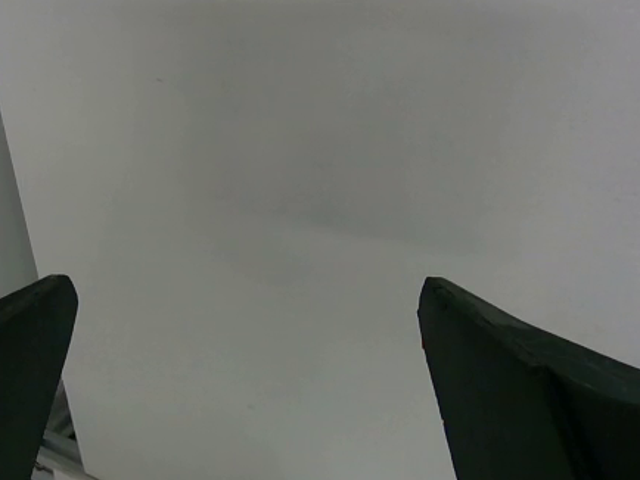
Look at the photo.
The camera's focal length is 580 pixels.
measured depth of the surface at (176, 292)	35.0 centimetres
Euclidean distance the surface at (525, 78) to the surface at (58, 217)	29.1 centimetres
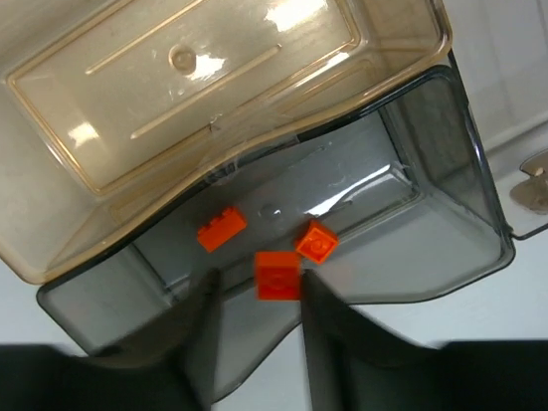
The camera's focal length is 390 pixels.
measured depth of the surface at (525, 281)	22.7 centimetres
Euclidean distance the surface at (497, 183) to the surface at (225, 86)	13.8 centimetres
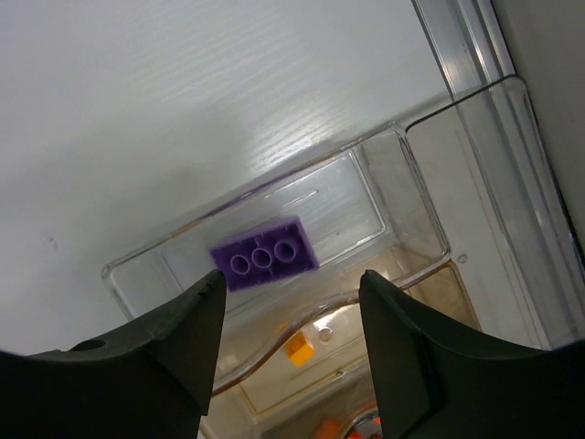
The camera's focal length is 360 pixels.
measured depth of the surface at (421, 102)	24.3 centimetres
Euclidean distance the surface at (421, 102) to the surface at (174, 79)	16.1 centimetres
